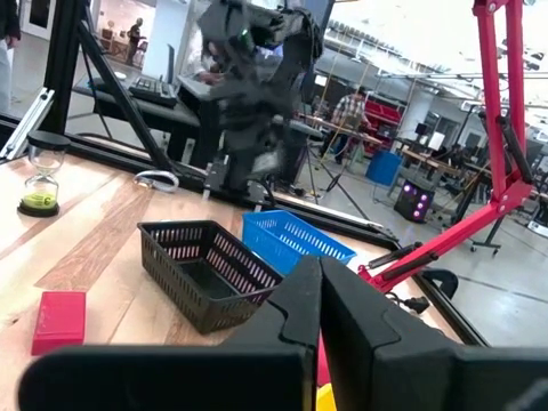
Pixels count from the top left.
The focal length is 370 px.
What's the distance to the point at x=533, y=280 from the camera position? 4215 millimetres
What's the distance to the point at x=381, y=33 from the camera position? 4439 millimetres
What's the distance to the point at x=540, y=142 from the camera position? 4613 millimetres
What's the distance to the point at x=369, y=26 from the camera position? 4414 millimetres
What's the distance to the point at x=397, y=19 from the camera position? 4384 millimetres
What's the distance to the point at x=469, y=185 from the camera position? 4735 millimetres
